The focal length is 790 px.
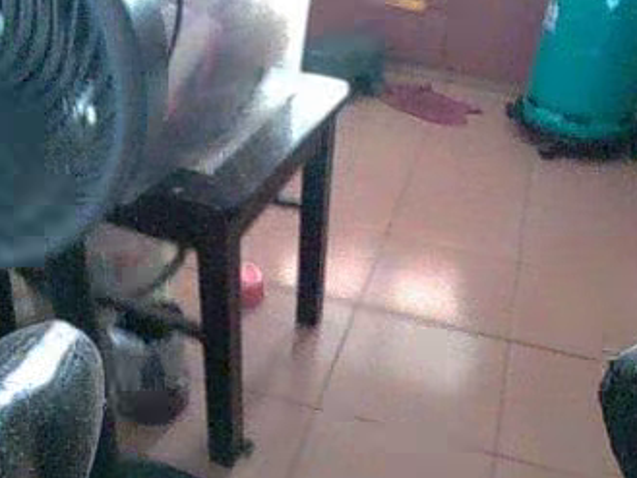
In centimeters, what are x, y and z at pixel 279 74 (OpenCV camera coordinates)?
(-5.0, -20.8, 102.5)

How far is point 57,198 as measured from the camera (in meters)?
0.473

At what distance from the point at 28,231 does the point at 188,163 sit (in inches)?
16.45

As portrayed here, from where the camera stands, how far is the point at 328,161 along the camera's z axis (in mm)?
1147

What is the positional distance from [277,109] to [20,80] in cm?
58.8

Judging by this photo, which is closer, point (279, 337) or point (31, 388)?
point (31, 388)

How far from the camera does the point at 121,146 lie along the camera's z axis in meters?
0.459

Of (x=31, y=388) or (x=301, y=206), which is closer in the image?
(x=31, y=388)

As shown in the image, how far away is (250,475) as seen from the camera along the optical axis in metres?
1.027

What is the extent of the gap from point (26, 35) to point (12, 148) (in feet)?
0.215

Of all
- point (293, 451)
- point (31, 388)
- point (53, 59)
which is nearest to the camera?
point (31, 388)

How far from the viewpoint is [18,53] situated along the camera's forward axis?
0.448 meters

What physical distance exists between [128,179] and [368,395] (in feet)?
2.508

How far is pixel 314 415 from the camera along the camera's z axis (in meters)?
1.127

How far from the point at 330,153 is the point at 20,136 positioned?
703 mm

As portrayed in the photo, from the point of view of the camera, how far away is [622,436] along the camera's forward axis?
0.094m

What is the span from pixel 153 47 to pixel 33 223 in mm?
129

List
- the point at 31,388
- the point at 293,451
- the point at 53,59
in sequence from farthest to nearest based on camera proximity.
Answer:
the point at 293,451
the point at 53,59
the point at 31,388

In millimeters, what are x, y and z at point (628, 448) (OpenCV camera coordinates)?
(37, 25, 92)

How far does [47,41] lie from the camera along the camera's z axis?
1.460 feet

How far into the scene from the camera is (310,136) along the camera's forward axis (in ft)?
3.284

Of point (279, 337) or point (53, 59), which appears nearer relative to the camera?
point (53, 59)

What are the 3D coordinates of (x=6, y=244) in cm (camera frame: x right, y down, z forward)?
(-19.5, 0.4, 48.5)
